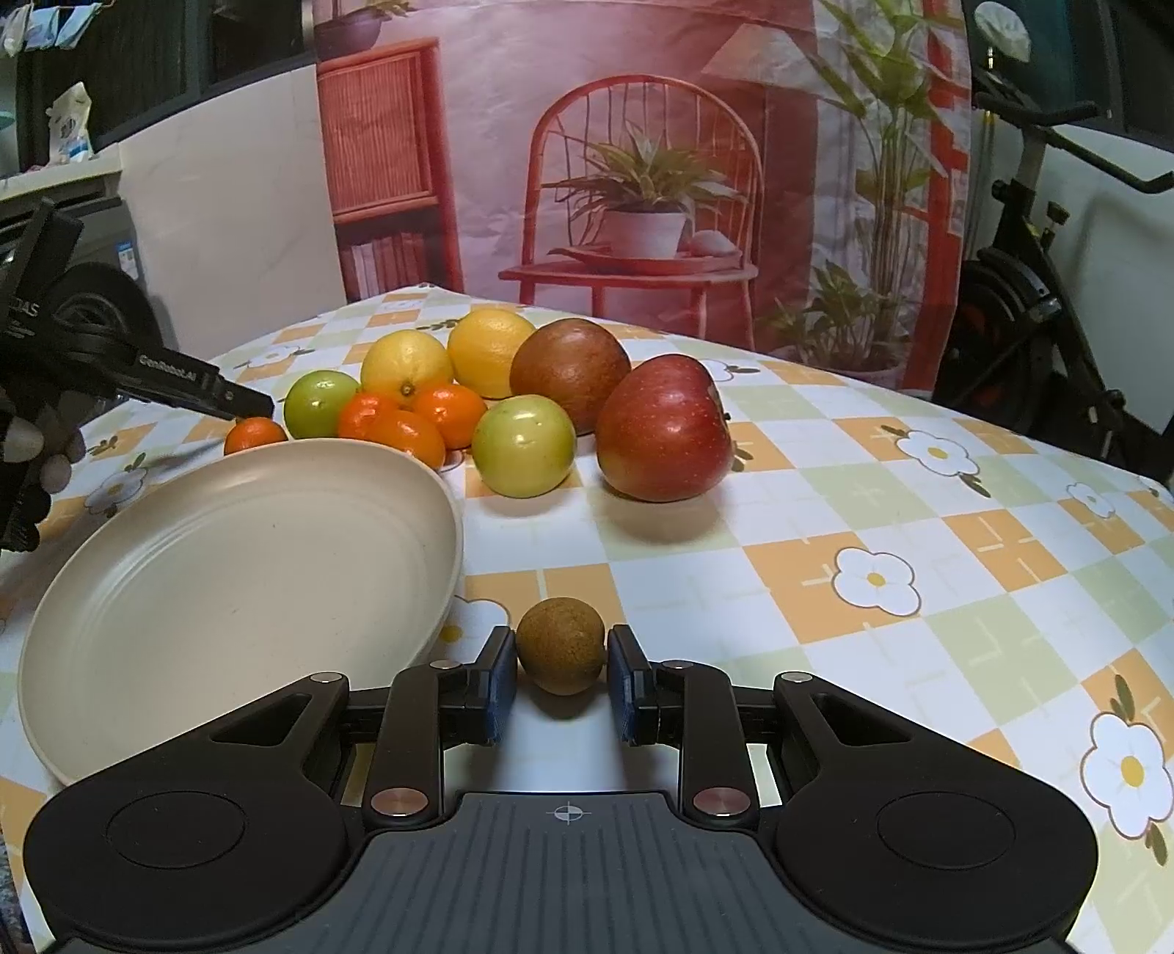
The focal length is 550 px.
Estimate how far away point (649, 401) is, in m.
0.213
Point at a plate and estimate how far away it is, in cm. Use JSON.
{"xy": [275, 564], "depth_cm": 21.2}
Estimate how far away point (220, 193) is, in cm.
93.4
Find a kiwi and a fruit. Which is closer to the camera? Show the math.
Kiwi: pixel (560, 630), depth ≈ 13.7 cm
Fruit: pixel (662, 435), depth ≈ 20.7 cm
Compare the depths: 13.7 < 20.7
Closer: kiwi
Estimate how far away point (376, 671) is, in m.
0.166
